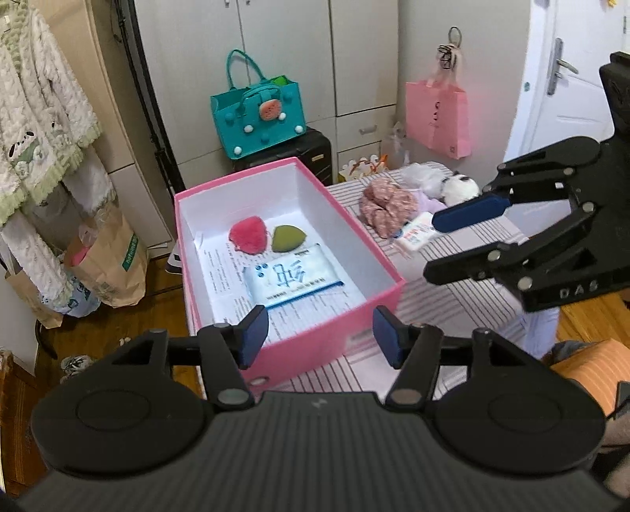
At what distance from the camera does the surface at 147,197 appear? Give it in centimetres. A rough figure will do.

Its depth is about 114 centimetres.

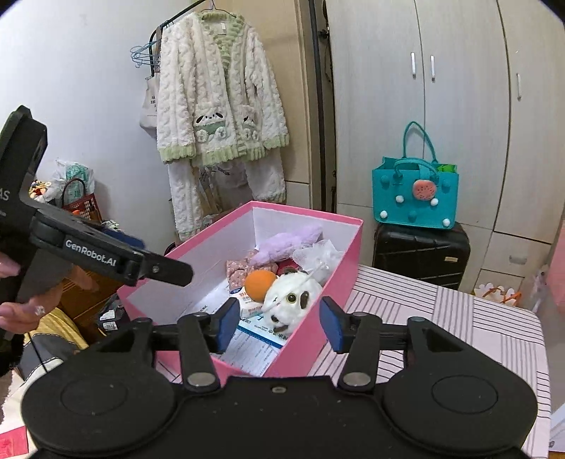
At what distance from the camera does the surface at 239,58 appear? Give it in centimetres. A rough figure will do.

Its depth is about 87 centimetres.

